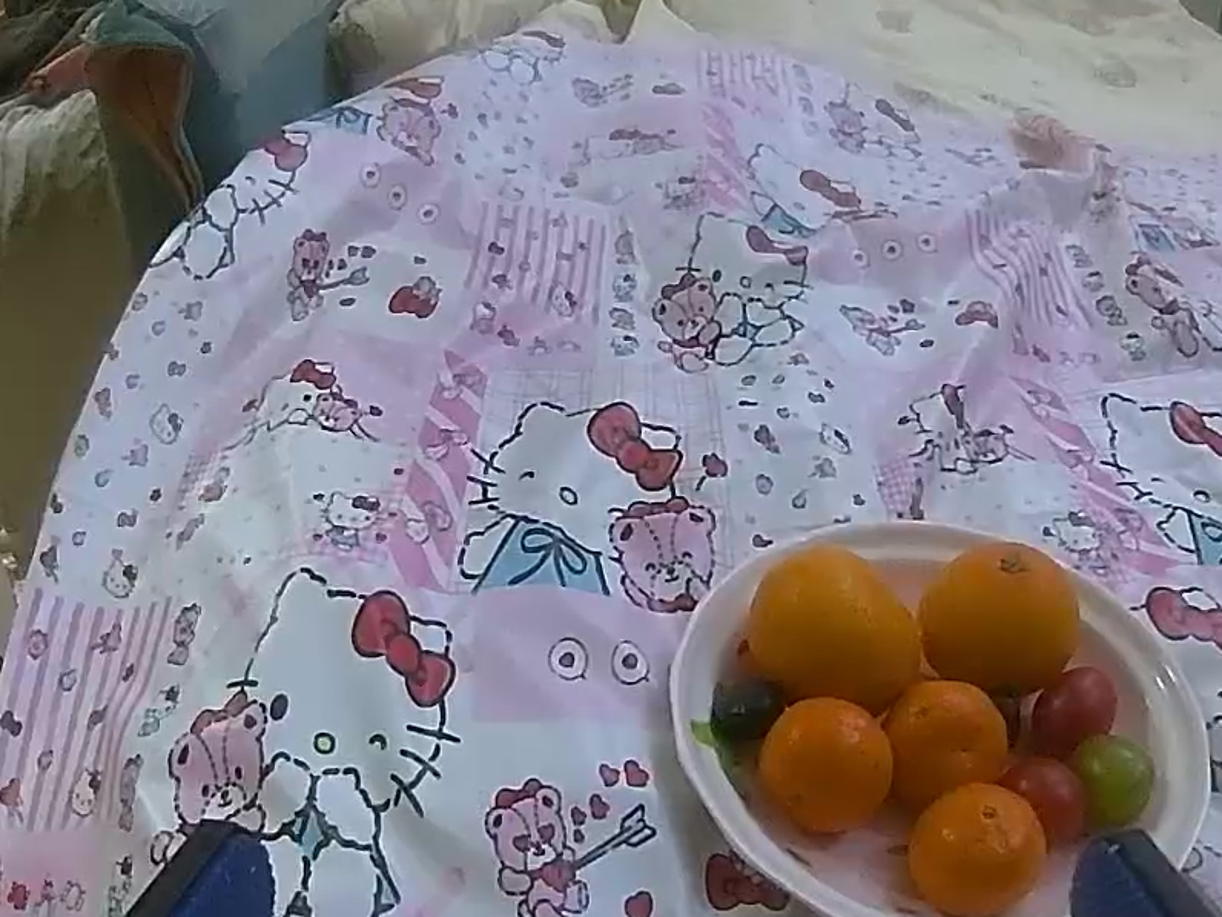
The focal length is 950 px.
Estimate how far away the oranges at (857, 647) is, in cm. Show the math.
Physical size ≈ 6.3 cm
Opposite edges: (758, 585), (913, 682)
Size in the image = √((913 - 758)² + (682 - 585)²) = 183 px
Depth = focal length × physical size / size in the image = 950 × 6.3 / 183 = 32.7 cm
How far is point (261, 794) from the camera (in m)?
0.273
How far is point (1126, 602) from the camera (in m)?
0.378
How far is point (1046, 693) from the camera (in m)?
0.328
